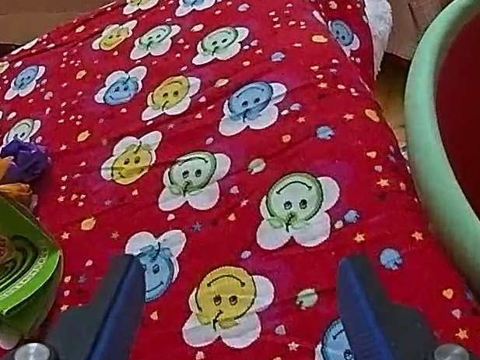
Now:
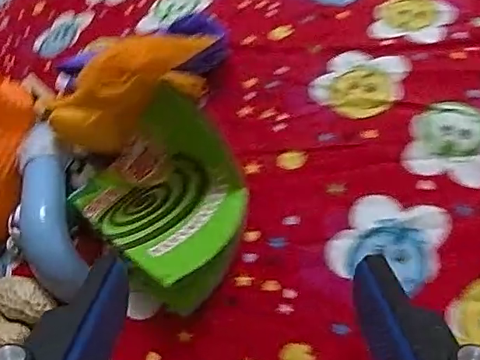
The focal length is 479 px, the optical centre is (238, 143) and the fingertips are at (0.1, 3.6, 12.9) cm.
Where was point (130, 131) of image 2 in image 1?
out of view
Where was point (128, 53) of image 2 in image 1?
out of view
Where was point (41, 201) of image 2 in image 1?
out of view
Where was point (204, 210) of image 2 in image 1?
[34, 269]
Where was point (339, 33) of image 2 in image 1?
[121, 124]
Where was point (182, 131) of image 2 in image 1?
[10, 221]
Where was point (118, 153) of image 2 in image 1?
out of view
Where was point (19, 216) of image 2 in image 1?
out of view
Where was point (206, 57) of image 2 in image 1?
[27, 169]
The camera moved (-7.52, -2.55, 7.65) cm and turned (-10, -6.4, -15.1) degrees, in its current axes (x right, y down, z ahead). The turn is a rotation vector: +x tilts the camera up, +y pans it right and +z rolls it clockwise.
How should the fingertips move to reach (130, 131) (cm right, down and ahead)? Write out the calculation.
In image 1: out of view, so can't triangulate
Depth ≈ 17.3 cm
Right of the camera = (x - centre x) × depth / focal length = (130 - 238) × 17.3 / 479 = -3.9 cm
Down from the camera = (y - centre y) × depth / focal length = (131 - 143) × 17.3 / 479 = -0.4 cm
From the fingertips = (right, down, depth) - fingertips = (-3.9, -0.4, 17.3) - (0.1, 3.6, 12.9) = (-4.0, -4.0, 4.4) cm
Would the fingertips close on that exact spot? no
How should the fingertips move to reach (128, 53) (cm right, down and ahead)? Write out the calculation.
In image 1: out of view, so can't triangulate
Depth ≈ 14.6 cm
Right of the camera = (x - centre x) × depth / focal length = (128 - 238) × 14.6 / 479 = -3.4 cm
Down from the camera = (y - centre y) × depth / focal length = (53 - 143) × 14.6 / 479 = -2.7 cm
From the fingertips = (right, down, depth) - fingertips = (-3.4, -2.7, 14.6) - (0.1, 3.6, 12.9) = (-3.5, -6.3, 1.7) cm
Would the fingertips close on that exact spot? no
